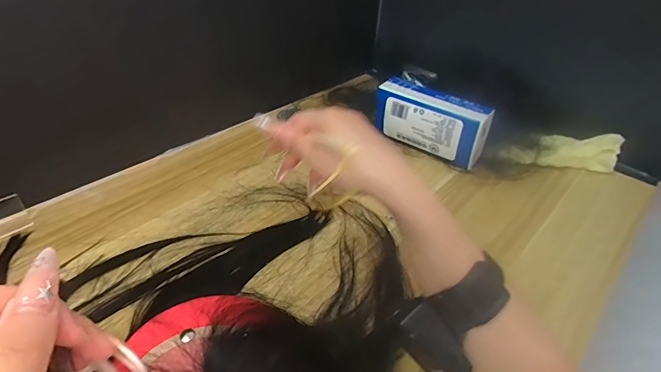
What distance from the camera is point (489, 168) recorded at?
0.68m

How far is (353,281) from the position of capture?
47.3 centimetres

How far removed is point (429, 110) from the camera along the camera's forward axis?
649 millimetres

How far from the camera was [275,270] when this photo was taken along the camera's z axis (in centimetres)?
48.4

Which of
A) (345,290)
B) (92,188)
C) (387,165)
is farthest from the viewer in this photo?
(92,188)

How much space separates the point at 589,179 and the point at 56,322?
729 mm

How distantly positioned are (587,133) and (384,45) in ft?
1.46

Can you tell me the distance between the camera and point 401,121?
2.264 ft

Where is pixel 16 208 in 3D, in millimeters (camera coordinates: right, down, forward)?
(-393, 28, 525)

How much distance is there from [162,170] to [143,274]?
197mm

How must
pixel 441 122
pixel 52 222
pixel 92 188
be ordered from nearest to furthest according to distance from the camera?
pixel 52 222, pixel 92 188, pixel 441 122

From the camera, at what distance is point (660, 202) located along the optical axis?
657 millimetres

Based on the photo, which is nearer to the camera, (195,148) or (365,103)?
(195,148)

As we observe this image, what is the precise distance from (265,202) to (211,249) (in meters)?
0.11

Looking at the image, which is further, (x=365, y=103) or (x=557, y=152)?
(x=365, y=103)

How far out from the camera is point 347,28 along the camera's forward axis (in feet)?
3.30

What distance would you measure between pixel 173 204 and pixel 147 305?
16.2 cm

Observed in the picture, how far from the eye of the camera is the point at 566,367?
300mm

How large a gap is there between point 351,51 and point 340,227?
2.064ft

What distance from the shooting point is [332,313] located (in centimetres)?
43.3

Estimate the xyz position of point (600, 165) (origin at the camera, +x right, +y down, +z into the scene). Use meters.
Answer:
(0.428, -0.033, 0.664)

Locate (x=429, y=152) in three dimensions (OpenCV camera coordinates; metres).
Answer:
(0.163, -0.055, 0.694)
